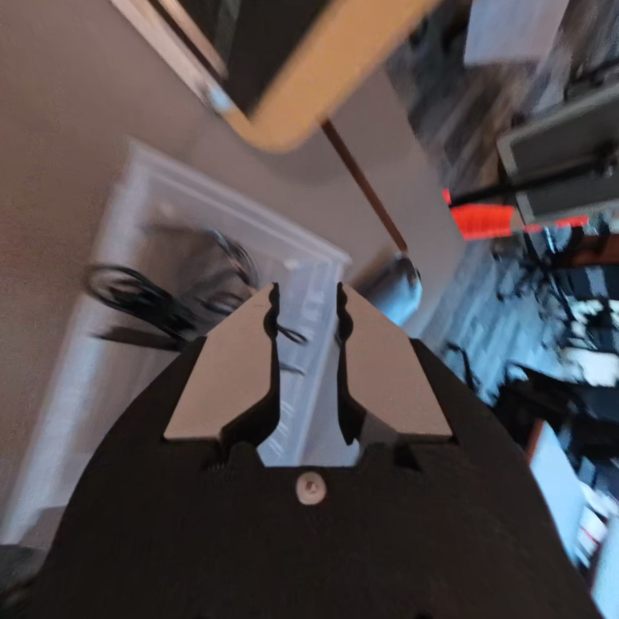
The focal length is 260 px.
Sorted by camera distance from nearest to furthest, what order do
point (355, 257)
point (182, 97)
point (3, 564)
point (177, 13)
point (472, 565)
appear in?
point (472, 565) < point (177, 13) < point (182, 97) < point (355, 257) < point (3, 564)

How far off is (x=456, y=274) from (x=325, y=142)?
1910 mm

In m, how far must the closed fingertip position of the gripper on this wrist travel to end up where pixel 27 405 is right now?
0.29

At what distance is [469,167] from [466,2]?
101.8 centimetres

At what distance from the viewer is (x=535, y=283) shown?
2.68m

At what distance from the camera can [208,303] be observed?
30.5 centimetres

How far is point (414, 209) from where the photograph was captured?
1.658 feet

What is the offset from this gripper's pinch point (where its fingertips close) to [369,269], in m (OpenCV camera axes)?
(0.105, -0.056, 0.302)

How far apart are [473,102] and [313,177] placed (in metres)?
2.33

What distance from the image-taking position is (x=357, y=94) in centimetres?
40.7

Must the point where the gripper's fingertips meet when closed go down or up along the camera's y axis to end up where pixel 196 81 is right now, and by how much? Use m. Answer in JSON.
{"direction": "up", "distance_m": 0.168}

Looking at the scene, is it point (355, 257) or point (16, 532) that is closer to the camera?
point (16, 532)

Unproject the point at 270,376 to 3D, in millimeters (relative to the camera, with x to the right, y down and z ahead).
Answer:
(-12, 20, 78)

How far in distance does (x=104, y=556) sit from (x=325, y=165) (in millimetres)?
434

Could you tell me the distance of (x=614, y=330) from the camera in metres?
2.50

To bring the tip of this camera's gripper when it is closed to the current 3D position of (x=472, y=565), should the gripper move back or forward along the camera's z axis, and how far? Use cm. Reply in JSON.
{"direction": "back", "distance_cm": 11.2}

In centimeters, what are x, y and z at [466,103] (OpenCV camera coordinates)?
(111.0, -145.8, 184.2)

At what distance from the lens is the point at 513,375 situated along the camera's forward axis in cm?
169.2

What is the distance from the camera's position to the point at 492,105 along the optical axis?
2034 millimetres

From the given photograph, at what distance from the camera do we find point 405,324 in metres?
0.52

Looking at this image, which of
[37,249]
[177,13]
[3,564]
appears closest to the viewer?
[177,13]

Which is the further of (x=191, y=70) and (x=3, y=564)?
(x=3, y=564)

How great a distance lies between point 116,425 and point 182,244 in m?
0.27

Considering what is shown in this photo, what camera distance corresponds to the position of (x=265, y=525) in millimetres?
45

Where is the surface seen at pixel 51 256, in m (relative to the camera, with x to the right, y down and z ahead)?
(-0.238, -0.049, 0.239)

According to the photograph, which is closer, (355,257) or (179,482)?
(179,482)

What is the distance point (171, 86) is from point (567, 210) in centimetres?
77.8
